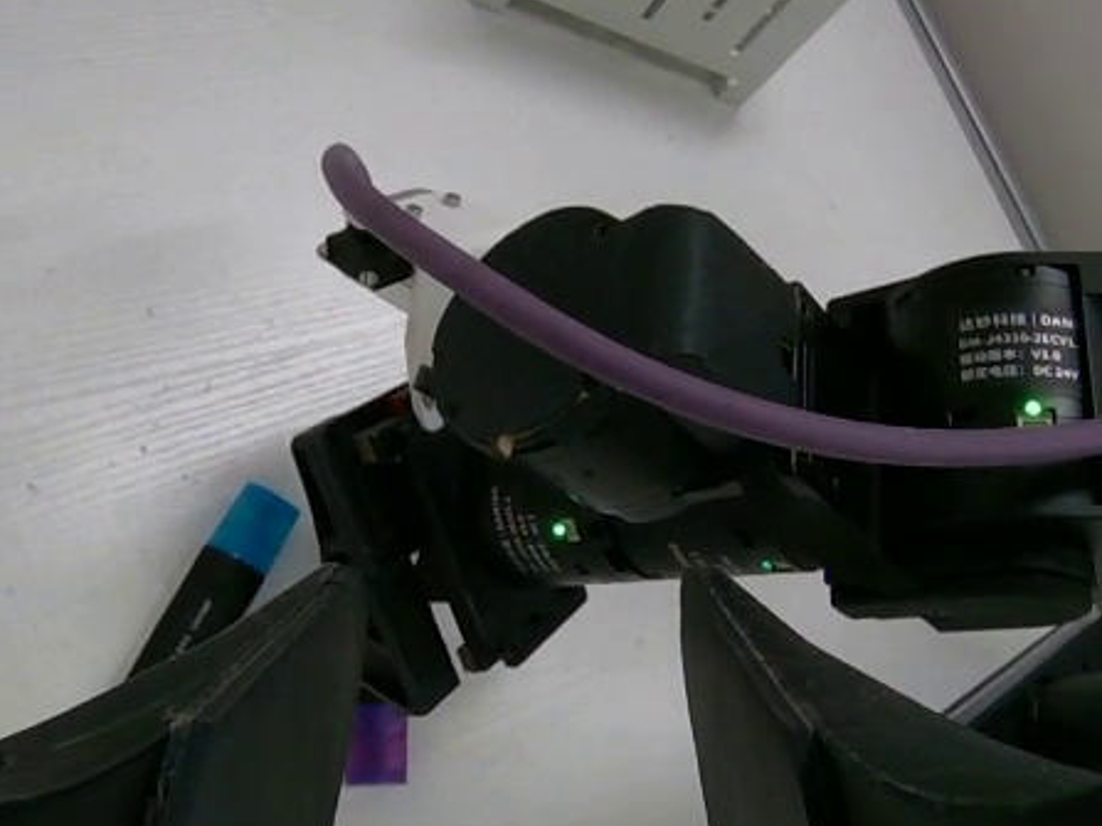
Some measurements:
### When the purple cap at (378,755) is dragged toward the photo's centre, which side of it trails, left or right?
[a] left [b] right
a

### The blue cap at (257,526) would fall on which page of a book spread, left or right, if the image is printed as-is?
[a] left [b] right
a

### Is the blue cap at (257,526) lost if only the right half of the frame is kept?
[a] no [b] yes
b

